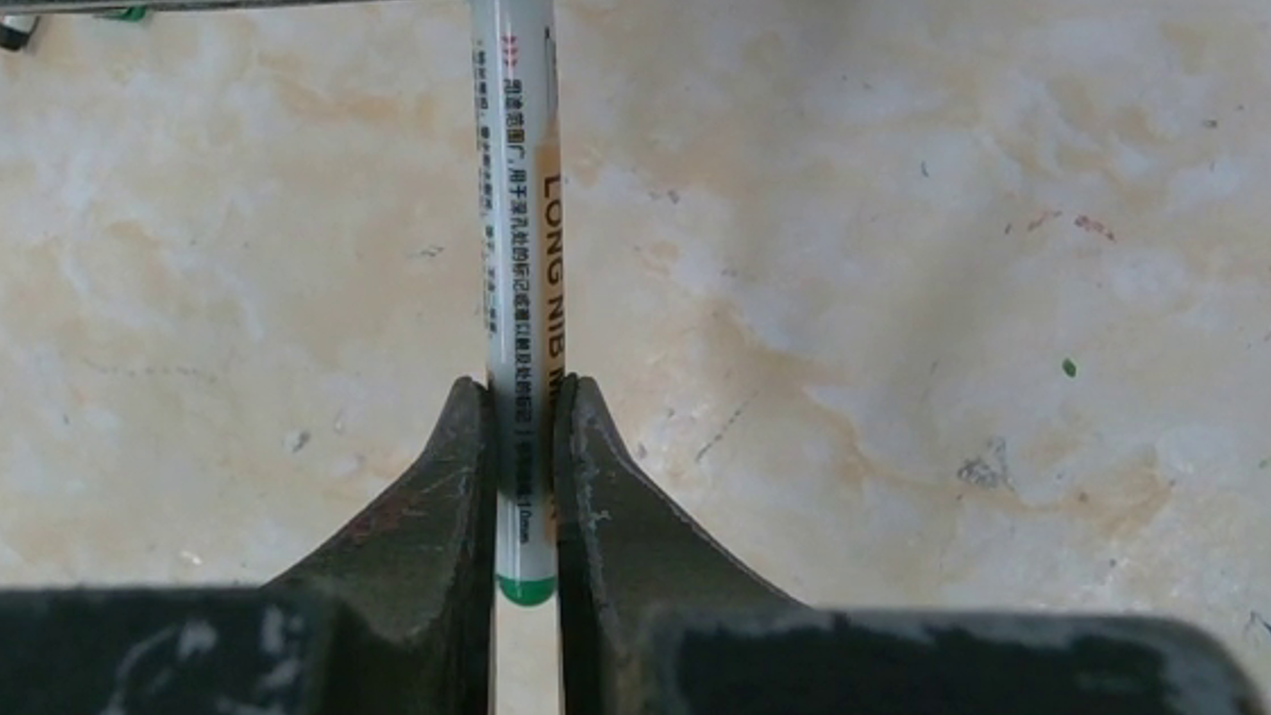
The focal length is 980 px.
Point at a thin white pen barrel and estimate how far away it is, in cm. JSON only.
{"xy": [511, 14], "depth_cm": 12.6}
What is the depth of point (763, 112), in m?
0.223
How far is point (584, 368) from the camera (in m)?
0.237
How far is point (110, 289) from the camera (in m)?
0.289
